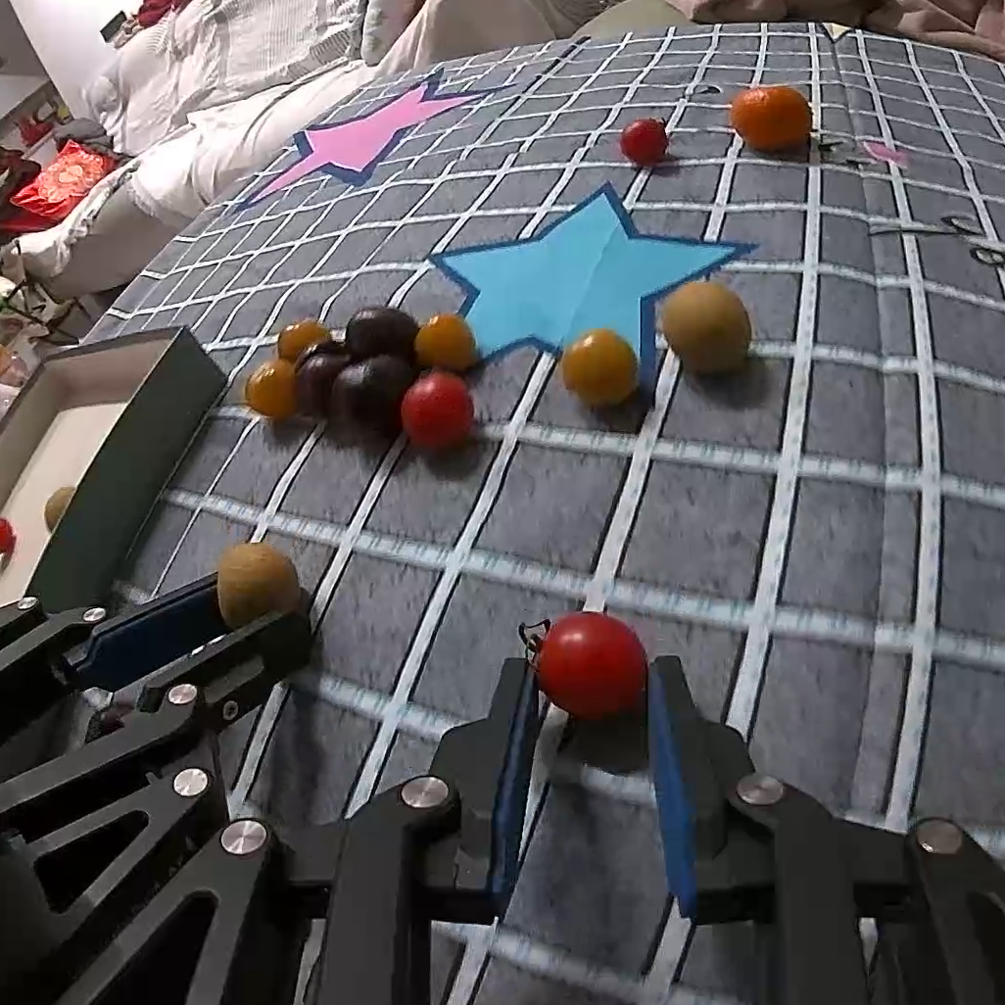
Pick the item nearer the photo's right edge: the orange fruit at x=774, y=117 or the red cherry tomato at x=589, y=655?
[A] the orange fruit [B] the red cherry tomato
A
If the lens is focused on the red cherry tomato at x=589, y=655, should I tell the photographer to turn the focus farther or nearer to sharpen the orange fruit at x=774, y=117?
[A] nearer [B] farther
B
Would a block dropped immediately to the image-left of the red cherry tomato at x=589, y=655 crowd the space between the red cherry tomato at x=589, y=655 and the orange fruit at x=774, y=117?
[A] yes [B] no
B
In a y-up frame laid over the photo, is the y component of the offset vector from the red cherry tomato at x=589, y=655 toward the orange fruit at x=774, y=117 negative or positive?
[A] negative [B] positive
B
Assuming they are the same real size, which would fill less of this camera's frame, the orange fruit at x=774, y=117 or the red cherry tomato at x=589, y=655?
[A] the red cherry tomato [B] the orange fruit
B
